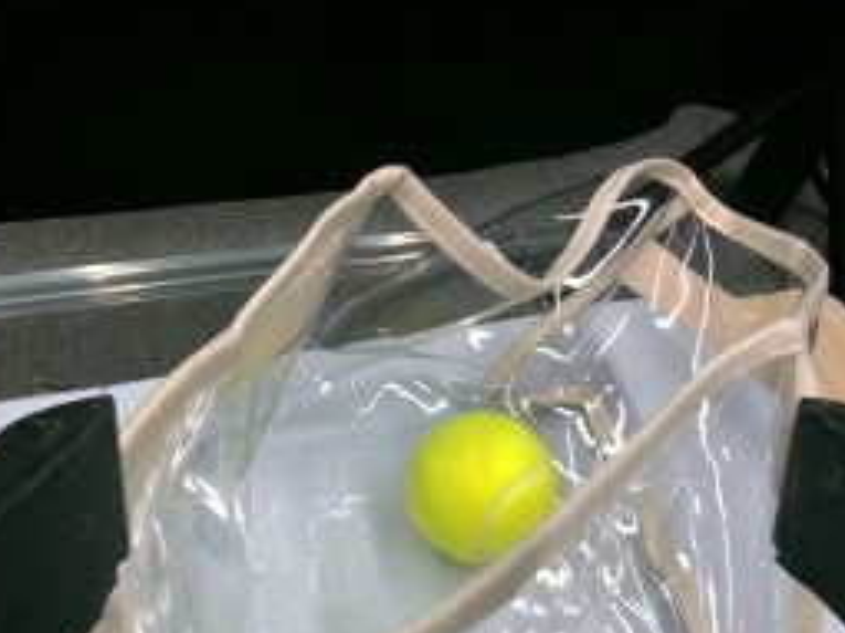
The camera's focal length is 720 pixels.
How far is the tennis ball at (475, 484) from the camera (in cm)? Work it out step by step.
Real span ≈ 6.7 cm
Edge pixels: (424, 536), (529, 431)
Span in pixels = sqrt((529 - 424)^2 + (536 - 431)^2) = 148 px
Depth = focal length * real span / span in pixels = 720 * 6.7 / 148 = 32.6 cm
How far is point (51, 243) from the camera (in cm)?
133.6
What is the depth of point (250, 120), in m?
1.169
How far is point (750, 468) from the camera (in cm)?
36.0
